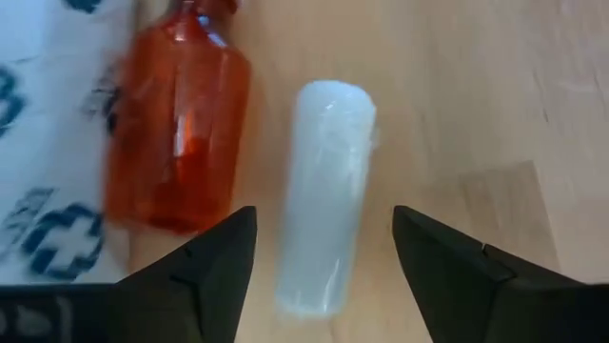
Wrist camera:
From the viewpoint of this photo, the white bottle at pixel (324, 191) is 0.107 m away.
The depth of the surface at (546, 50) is 0.114 m.
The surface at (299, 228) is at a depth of 0.107 m.
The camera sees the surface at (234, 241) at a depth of 0.079 m.
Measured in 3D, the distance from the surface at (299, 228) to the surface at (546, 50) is 0.112 m.
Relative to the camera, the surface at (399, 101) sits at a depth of 0.120 m.
